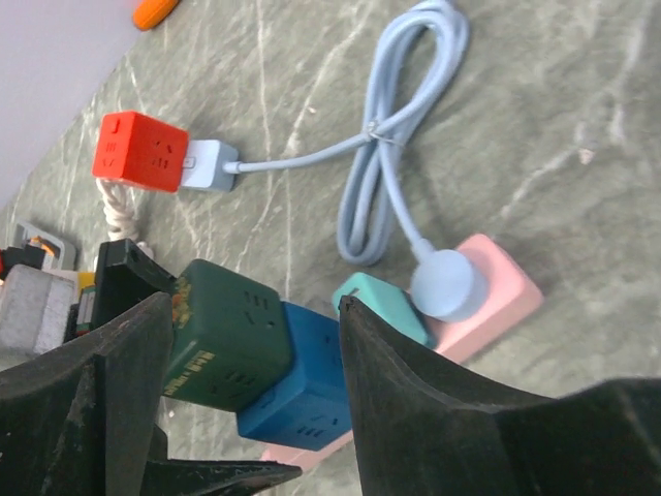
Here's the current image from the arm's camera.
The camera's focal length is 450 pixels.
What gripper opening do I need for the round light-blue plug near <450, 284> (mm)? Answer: Approximately 37 millimeters
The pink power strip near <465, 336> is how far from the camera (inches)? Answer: Approximately 9.1 inches
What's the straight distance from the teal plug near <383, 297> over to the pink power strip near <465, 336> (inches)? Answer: Approximately 1.9 inches
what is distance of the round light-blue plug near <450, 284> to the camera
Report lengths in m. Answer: Approximately 0.224 meters
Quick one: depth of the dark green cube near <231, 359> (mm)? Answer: Approximately 214 millimeters
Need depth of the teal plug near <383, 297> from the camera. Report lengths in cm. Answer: Approximately 22.6 centimeters
